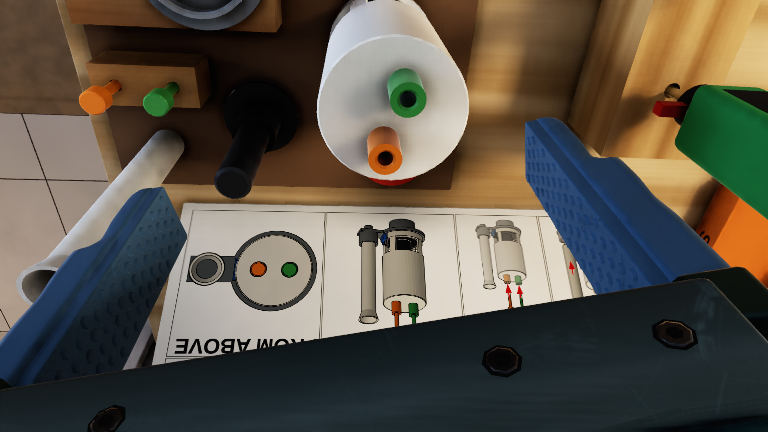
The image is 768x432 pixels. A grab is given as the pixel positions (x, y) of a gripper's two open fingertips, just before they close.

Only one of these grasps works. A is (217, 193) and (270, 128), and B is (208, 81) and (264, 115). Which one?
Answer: A

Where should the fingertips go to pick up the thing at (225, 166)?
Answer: [[211, 144], [275, 171]]

